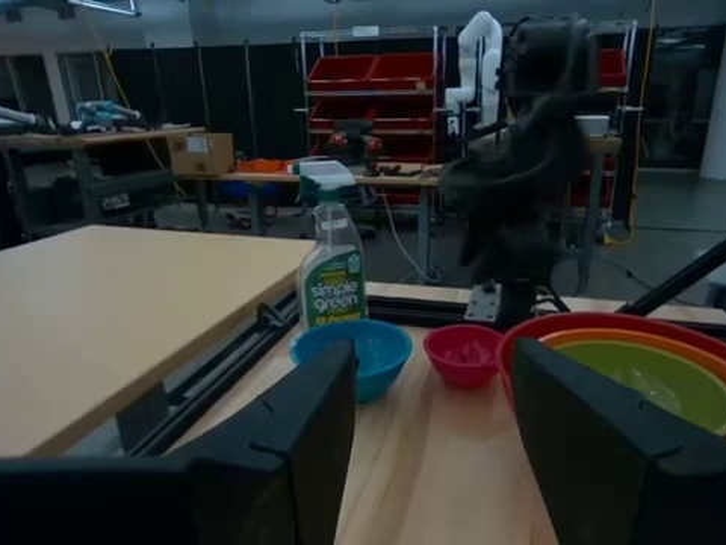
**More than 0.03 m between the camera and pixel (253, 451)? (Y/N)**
Y

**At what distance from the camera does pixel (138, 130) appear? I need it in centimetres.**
344.0 cm

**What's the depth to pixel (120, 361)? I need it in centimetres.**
66.9 cm

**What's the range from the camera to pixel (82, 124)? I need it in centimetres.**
355.6 cm

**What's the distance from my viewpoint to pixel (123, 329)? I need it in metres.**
0.764 m

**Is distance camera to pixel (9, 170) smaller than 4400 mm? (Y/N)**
Y

